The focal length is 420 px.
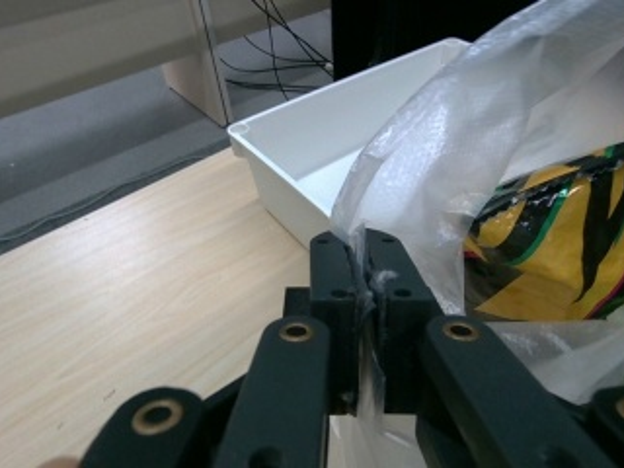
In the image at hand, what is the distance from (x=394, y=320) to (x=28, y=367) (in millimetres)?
333

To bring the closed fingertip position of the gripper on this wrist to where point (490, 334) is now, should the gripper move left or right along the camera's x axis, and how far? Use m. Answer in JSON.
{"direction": "right", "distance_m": 0.018}

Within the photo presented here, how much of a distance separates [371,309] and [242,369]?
233mm

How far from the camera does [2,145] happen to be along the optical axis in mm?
1821

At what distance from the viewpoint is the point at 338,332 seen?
0.265 feet

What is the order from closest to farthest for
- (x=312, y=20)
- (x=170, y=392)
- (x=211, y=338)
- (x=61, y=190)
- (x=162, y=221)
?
(x=170, y=392)
(x=211, y=338)
(x=162, y=221)
(x=61, y=190)
(x=312, y=20)

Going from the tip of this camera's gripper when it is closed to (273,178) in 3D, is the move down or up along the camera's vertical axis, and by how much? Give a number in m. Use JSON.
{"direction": "up", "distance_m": 0.052}

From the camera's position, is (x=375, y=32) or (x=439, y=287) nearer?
(x=439, y=287)

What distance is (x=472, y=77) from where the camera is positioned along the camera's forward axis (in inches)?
5.08

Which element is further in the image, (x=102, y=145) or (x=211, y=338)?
(x=102, y=145)

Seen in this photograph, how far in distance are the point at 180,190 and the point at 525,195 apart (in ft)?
1.285

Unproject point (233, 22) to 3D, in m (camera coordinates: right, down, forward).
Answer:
(-0.294, -0.790, 1.580)

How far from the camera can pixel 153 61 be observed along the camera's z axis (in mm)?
1493

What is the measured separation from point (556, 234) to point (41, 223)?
165.8cm

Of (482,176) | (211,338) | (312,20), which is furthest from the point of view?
(312,20)

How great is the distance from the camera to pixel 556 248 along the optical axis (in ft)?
0.343

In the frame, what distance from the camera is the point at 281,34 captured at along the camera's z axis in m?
2.265

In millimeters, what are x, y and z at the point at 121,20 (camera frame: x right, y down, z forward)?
(-609, -685, 1358)

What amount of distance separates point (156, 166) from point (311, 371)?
170.8cm

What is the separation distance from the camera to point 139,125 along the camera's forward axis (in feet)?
6.140

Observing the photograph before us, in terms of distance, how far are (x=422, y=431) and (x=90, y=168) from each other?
1835 mm

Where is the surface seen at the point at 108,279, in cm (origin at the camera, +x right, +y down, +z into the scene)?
(-17.6, 4.0, 36.6)

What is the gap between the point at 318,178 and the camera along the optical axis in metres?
0.440

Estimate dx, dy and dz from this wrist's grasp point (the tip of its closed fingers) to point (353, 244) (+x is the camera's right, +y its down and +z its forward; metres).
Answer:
(0.000, -0.005, 0.003)

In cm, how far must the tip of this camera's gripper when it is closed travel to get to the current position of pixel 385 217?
2.0

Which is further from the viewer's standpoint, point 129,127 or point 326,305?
point 129,127

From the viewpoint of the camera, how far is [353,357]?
8.2 centimetres
